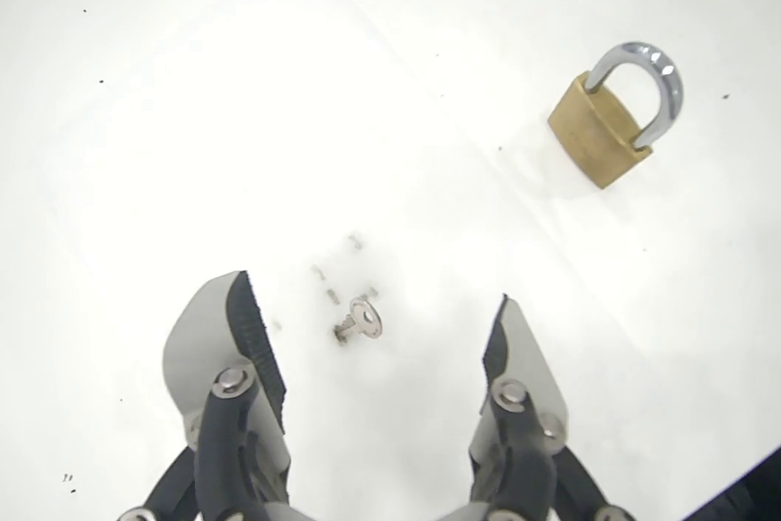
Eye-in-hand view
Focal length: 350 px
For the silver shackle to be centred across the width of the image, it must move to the left.
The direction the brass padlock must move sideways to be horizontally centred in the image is left.
